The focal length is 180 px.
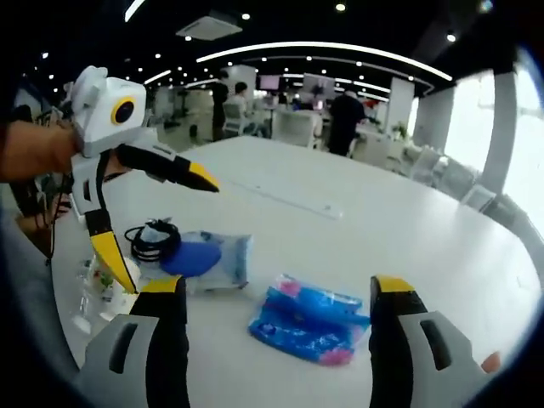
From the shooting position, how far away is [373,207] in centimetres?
46.4

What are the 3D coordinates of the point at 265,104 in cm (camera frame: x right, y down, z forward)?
(-20.4, -195.1, 327.0)

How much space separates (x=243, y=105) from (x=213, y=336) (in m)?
3.100

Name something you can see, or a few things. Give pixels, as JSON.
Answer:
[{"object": "coiled black cable", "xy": [154, 240]}]

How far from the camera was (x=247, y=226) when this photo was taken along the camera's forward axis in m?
0.355

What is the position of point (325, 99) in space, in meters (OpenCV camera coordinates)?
(0.930, -1.874, 2.884)

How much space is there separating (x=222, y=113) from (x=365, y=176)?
322.8cm

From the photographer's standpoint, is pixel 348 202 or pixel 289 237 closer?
pixel 289 237

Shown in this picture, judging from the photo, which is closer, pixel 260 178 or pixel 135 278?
pixel 135 278

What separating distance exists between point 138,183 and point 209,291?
484 millimetres

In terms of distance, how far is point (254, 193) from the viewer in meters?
0.473

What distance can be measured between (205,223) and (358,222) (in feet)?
1.123

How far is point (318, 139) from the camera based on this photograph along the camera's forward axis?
7.447 ft

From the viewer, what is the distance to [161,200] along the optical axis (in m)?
0.405

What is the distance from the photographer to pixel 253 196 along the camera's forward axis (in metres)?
0.458

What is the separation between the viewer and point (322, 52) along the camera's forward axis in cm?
341.5

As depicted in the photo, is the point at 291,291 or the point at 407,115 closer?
the point at 291,291

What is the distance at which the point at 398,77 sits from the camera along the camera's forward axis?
3375mm
